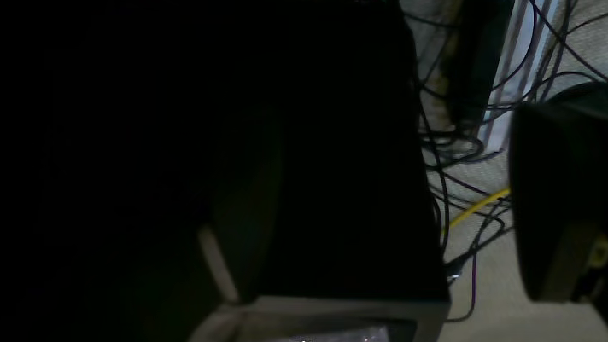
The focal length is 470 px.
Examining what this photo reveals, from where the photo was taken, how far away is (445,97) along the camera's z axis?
62.9cm

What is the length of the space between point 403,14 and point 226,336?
0.464m

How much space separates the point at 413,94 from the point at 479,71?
9.29 inches

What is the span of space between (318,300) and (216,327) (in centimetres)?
5.3

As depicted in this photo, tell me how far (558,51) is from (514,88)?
0.083 metres

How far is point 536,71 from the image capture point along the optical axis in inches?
23.20

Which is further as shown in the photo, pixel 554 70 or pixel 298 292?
pixel 554 70

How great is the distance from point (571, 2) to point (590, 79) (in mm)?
124

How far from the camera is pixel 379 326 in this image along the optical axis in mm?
234

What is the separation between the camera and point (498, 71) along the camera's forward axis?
1.900 ft

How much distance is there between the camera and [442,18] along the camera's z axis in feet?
1.926

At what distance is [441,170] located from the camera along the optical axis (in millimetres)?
709

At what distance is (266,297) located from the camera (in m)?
0.230

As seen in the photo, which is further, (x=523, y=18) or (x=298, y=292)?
(x=523, y=18)

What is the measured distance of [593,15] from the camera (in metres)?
0.574

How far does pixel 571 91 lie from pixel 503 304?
21.38 inches

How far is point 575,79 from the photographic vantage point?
2.026ft

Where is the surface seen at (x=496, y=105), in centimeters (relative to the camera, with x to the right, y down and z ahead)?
(26.9, -9.3, 61.4)

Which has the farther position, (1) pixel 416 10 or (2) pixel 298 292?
(1) pixel 416 10

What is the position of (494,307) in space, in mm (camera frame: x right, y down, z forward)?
(420, 307, 975)

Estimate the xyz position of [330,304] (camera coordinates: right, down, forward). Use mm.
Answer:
(13, 65, 228)
